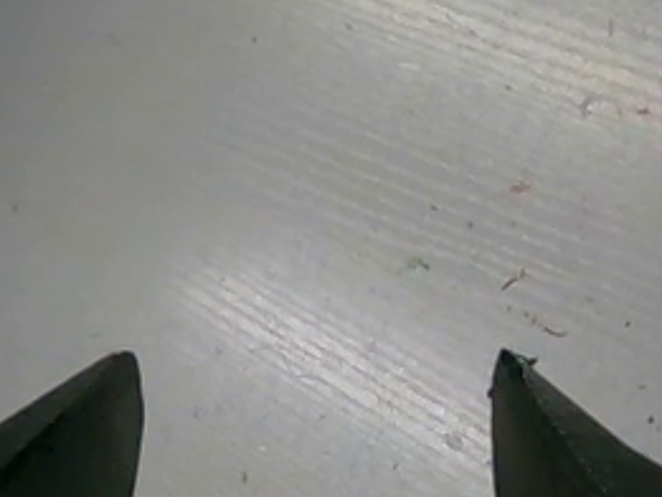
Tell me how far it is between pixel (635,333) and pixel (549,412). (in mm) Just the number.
174
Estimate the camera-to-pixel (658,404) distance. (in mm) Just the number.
275
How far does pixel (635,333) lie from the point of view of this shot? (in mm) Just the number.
278
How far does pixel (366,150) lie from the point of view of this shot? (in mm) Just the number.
320
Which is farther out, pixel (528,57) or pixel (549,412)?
pixel (528,57)
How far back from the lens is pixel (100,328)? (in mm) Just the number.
368
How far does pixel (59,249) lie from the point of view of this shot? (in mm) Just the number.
379
